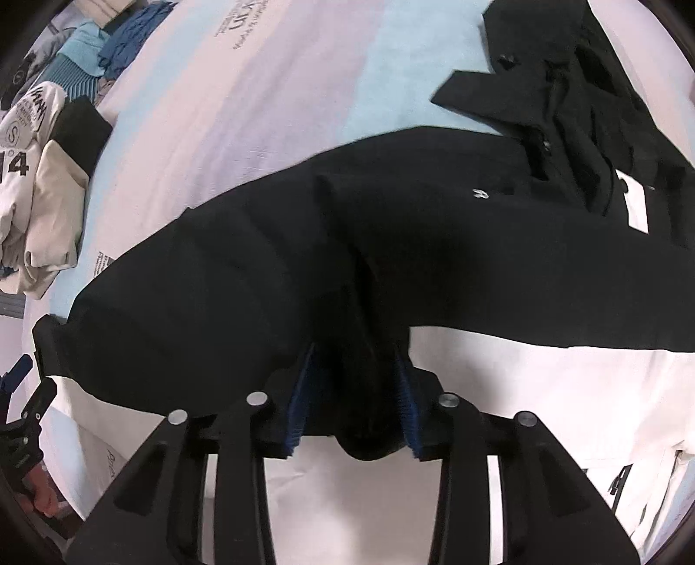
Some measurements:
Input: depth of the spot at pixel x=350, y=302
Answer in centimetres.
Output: 13.6 centimetres
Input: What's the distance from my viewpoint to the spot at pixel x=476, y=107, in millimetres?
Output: 153 millimetres
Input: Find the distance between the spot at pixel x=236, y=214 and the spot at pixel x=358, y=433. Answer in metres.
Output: 0.144 metres
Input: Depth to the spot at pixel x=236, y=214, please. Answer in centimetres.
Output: 15.3 centimetres
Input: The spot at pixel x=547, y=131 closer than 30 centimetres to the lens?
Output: yep
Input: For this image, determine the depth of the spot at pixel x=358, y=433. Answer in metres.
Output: 0.120 metres
